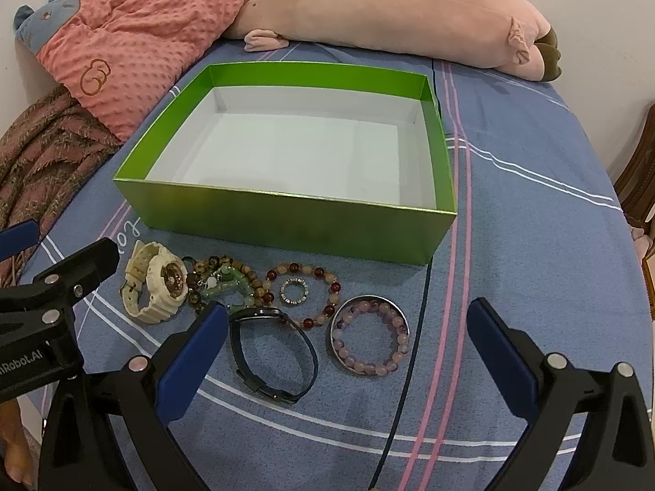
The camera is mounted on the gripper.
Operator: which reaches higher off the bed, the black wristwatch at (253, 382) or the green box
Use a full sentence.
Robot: Of the black wristwatch at (253, 382) and the green box, the green box is taller.
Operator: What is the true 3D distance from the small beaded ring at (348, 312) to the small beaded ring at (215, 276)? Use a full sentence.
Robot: The distance separating the small beaded ring at (348, 312) and the small beaded ring at (215, 276) is roughly 109 mm.
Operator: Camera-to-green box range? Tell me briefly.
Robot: The camera depth at the green box is 299 mm.
